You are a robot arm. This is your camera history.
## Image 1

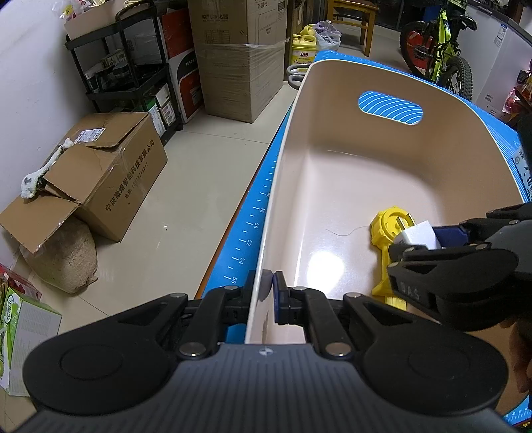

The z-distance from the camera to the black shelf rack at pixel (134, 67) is 0.644m.
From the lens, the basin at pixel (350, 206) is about 0.259m away.
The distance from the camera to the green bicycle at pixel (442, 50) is 0.737m.
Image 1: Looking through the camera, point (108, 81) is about 0.698m away.
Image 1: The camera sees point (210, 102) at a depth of 1.008m.
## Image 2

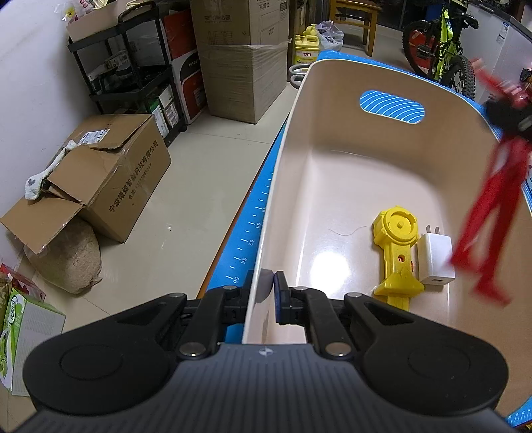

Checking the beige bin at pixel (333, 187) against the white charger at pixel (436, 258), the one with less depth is the white charger.
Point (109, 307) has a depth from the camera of 0.627m.
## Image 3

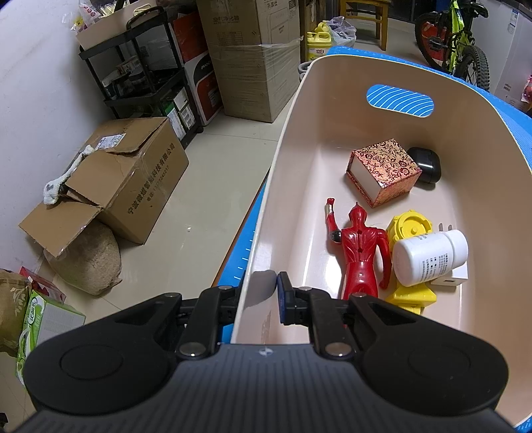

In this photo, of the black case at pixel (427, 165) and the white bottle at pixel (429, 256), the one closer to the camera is the white bottle.
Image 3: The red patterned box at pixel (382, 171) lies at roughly 0.222m from the camera.
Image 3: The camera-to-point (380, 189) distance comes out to 0.218m.
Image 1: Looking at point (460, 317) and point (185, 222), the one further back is point (185, 222).
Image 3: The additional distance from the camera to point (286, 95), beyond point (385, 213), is 0.784m.
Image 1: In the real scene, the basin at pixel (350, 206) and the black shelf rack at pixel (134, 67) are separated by 0.841m, point to point.
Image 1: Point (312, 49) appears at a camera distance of 1.161m.
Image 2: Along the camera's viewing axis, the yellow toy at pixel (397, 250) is 0.208m out.
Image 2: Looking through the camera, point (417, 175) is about 0.279m away.
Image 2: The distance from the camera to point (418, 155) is 0.270m.
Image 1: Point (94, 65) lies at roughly 0.681m from the camera.
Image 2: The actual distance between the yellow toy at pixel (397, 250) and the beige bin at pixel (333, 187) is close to 0.103m.
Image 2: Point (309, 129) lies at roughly 0.263m from the camera.
